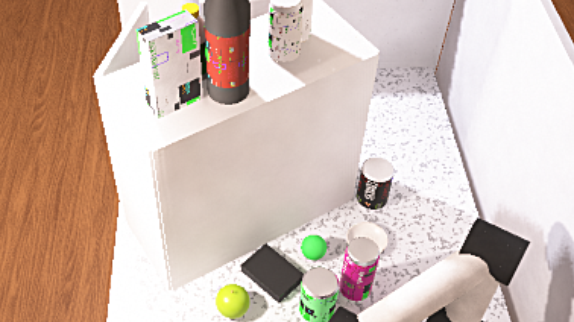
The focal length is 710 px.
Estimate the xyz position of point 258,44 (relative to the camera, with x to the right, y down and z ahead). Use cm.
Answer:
(-5.5, -22.3, 137.6)

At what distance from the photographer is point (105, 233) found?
264.7 cm

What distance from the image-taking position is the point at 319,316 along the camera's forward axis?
4.779ft

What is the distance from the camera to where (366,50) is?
1.376m

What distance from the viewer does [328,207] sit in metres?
1.666

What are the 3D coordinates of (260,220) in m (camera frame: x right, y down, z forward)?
(-0.058, 0.129, 1.532)

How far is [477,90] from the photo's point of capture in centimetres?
174.7

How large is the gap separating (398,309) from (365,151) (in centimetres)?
63.6

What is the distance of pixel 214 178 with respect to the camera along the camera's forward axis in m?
1.335

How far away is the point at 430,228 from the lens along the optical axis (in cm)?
166.3

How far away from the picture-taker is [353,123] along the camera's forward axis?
148.5 centimetres

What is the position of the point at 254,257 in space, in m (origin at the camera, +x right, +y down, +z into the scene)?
(-0.072, 0.210, 1.556)

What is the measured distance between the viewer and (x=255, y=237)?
1.568 metres

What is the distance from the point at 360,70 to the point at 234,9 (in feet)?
1.126

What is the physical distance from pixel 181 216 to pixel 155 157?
19.4cm
